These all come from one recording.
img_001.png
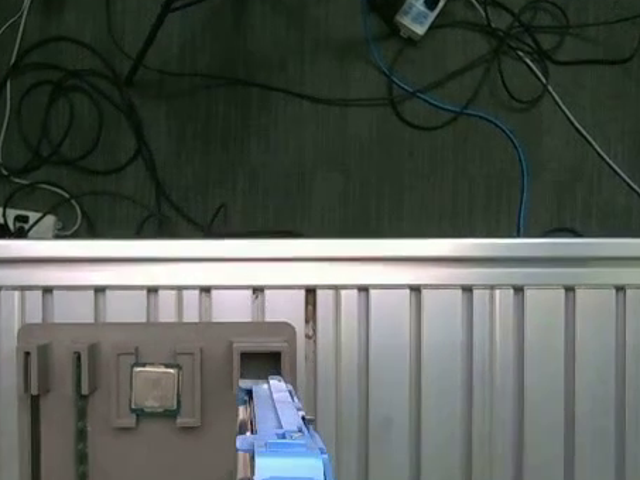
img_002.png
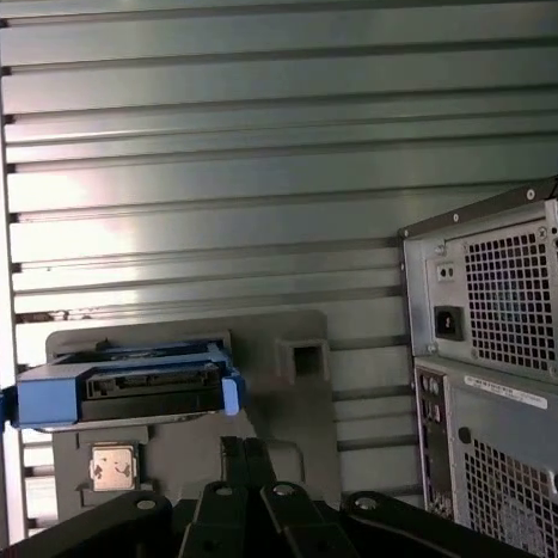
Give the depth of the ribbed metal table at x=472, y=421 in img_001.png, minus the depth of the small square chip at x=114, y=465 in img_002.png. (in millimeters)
79 mm
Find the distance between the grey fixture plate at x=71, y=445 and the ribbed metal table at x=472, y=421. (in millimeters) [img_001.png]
303 mm
